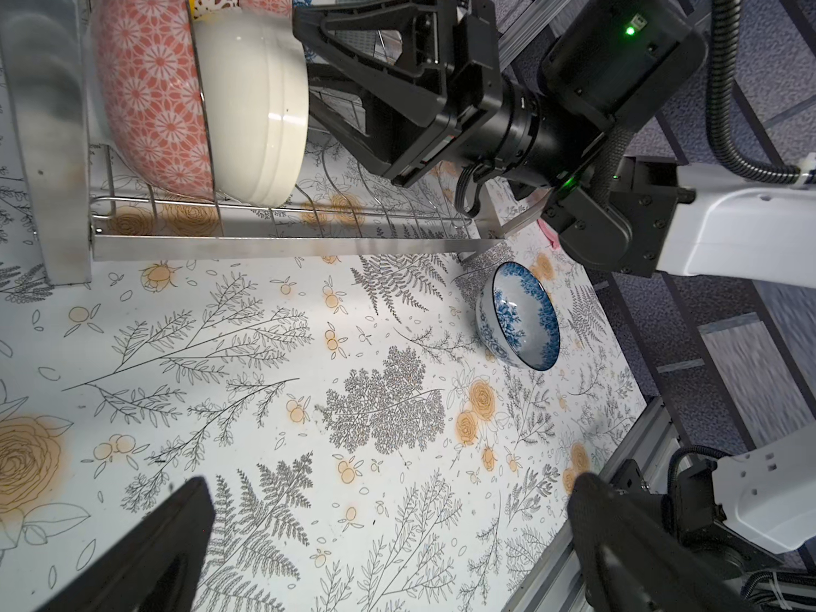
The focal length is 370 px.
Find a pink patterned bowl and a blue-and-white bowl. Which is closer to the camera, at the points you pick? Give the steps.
Pink patterned bowl: at (147, 64), depth ~ 16.8 cm
Blue-and-white bowl: at (518, 328), depth ~ 45.5 cm
Depths: 16.8 < 45.5
Answer: pink patterned bowl
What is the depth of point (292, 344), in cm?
29.3
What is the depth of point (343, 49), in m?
0.180
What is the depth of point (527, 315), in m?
0.455
